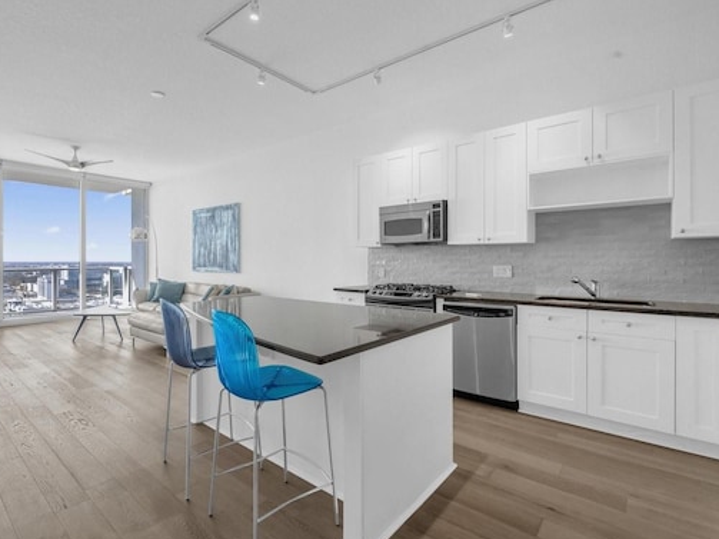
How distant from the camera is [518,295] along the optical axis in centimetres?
369

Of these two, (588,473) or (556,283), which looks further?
(556,283)

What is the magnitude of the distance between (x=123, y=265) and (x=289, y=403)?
7247mm

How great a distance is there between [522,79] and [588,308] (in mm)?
2103

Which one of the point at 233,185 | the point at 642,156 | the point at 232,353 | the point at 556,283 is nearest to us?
the point at 232,353

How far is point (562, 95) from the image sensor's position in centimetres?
355

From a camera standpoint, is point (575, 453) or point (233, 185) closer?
point (575, 453)

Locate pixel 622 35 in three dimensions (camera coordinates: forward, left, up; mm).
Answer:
(3206, -1963, 1773)

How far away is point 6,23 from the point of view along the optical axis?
2.54 metres

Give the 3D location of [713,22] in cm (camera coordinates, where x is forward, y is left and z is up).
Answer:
(298, -241, 170)

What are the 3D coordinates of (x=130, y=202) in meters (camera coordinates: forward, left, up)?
(8.18, 4.90, 1.44)

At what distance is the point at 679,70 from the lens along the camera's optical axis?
313cm

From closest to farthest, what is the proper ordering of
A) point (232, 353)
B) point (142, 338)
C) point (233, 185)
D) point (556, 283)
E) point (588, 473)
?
point (232, 353) → point (588, 473) → point (556, 283) → point (142, 338) → point (233, 185)

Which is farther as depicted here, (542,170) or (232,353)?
(542,170)

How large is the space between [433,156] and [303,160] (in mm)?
2080

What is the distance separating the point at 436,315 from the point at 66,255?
7579mm

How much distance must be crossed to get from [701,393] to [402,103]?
345cm

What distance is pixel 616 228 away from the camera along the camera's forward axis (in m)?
3.39

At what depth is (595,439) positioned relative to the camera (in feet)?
9.69

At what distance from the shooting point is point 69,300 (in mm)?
7210

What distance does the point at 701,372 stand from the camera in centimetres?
269

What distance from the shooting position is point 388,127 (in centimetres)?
459

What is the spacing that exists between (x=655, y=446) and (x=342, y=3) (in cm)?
353
